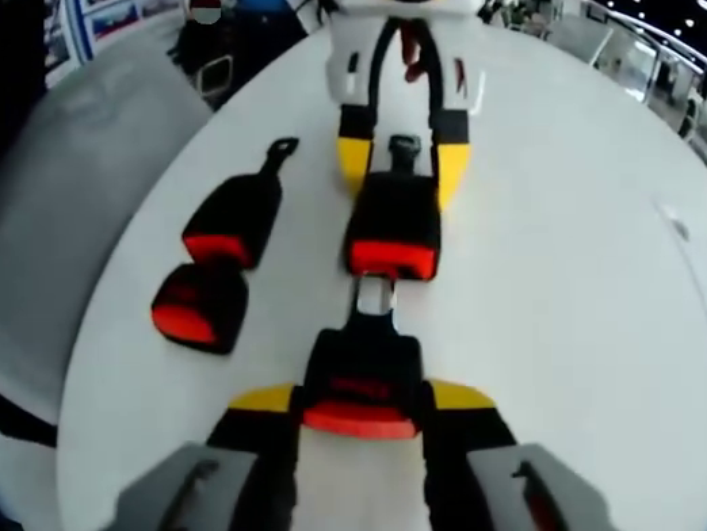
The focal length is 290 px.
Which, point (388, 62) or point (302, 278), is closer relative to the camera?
point (302, 278)

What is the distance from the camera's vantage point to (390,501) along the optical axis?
94 mm

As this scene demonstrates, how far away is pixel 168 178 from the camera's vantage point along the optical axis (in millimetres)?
253

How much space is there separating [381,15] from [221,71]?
1876mm

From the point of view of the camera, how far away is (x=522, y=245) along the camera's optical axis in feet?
0.545

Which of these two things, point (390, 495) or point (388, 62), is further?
point (388, 62)

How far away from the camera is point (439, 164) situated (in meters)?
0.161

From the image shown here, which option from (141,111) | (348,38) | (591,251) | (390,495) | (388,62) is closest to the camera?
(390,495)

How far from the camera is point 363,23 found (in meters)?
0.122

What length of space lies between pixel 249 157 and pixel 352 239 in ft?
0.569

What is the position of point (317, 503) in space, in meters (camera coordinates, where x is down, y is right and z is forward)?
(0.108, -0.016, 0.095)

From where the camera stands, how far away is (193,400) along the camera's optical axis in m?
0.125

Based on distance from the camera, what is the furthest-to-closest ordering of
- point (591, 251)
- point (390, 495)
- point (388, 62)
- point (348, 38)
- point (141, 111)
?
point (388, 62), point (141, 111), point (591, 251), point (348, 38), point (390, 495)

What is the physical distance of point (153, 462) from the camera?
3.98 inches

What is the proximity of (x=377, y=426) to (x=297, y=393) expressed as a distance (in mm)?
34

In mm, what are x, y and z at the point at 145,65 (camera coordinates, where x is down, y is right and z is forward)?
(-266, -278, 232)

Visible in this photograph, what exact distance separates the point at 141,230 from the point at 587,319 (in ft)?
1.161

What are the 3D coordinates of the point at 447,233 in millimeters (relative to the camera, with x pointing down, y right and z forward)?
(-20, 60, 176)

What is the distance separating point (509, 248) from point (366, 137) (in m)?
0.115

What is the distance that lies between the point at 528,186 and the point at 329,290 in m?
0.183

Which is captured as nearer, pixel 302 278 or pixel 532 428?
pixel 532 428

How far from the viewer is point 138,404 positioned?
12.1cm

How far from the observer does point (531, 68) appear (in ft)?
1.475
